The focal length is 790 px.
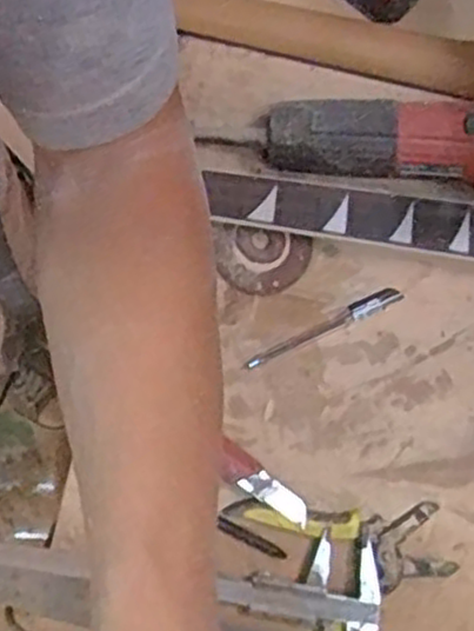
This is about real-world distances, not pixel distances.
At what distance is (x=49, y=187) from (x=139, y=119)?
0.051 m

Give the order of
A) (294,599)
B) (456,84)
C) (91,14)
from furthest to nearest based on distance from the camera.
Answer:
(456,84) > (294,599) > (91,14)

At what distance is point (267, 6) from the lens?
706mm

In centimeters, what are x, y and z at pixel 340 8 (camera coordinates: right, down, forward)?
(9.5, -28.0, 70.9)

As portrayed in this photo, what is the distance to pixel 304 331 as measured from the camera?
2.199ft

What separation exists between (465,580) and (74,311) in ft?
1.470

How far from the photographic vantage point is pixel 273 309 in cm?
67.0

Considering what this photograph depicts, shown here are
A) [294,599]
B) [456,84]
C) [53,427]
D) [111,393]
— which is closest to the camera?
[111,393]

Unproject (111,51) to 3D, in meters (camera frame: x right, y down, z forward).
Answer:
(-0.047, -0.098, 0.284)

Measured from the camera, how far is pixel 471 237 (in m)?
0.661

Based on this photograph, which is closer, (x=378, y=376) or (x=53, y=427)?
(x=378, y=376)

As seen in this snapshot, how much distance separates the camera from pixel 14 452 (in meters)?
1.298

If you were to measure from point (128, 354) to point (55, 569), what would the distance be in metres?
0.359

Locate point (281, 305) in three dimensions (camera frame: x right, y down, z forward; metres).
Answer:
(0.037, -0.009, 0.671)

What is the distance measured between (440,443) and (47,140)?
17.94 inches

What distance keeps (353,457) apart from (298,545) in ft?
0.265

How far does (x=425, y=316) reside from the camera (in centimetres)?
67.8

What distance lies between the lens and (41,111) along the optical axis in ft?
0.966

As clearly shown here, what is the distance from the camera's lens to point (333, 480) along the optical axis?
2.131ft

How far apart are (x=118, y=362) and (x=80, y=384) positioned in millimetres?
24

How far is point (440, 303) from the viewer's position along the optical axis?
2.227ft

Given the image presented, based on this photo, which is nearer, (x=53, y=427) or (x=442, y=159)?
(x=442, y=159)

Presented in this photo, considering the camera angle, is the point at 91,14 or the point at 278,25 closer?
the point at 91,14
